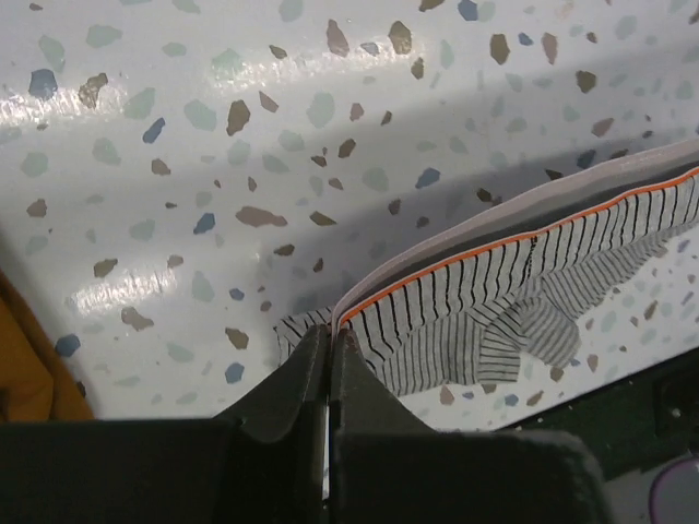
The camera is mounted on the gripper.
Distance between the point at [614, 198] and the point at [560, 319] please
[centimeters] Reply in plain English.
Approximately 20.5 cm.

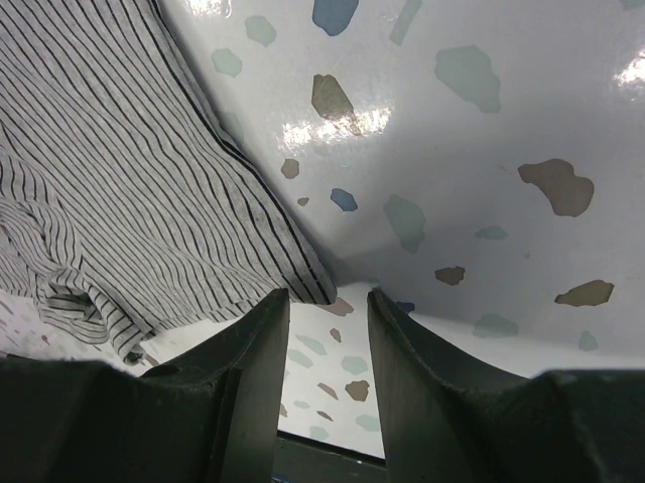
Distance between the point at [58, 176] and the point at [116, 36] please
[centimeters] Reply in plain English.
Approximately 9.2 cm.

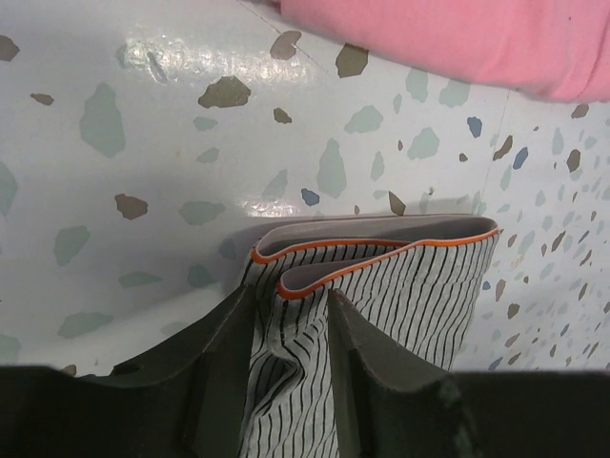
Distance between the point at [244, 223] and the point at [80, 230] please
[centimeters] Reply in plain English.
Approximately 5.9 cm.

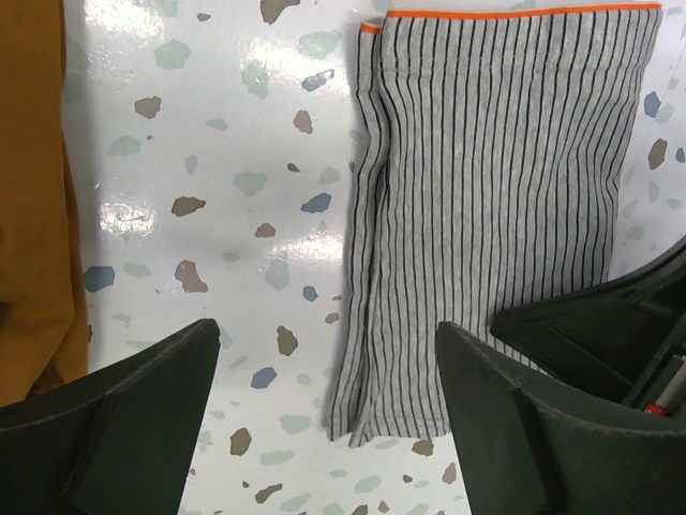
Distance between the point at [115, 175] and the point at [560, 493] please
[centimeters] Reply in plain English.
Approximately 19.2 cm.

